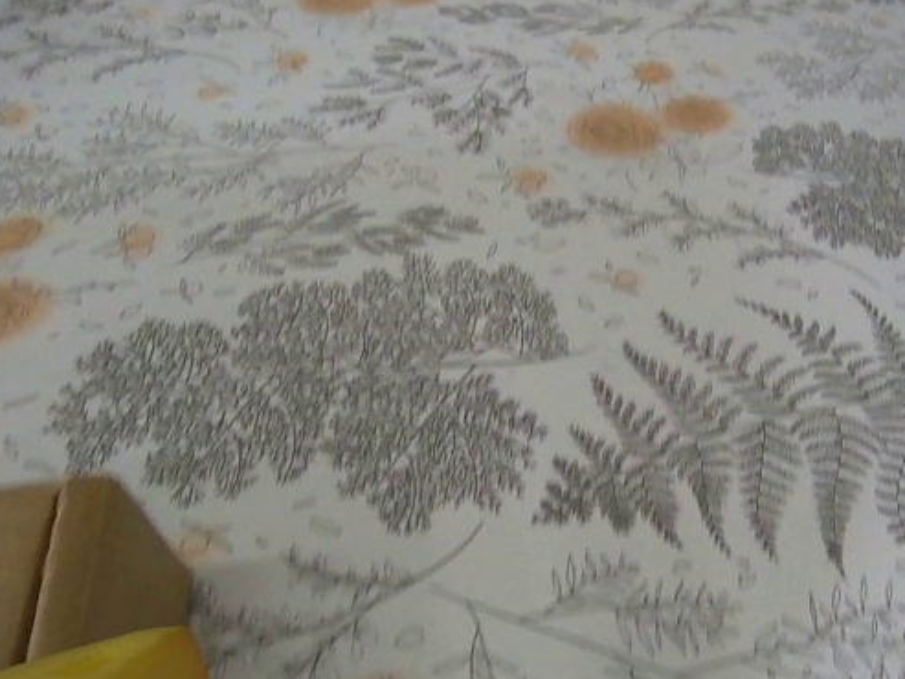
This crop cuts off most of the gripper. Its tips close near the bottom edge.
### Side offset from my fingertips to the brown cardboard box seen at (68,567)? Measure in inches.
3.5 inches to the left or so.

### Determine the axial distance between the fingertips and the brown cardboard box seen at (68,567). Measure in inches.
About 1.3 inches, forward only.

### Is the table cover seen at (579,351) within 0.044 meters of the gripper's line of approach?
Yes.

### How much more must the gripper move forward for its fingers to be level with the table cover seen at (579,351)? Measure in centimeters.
About 14.7 centimeters, forward only.

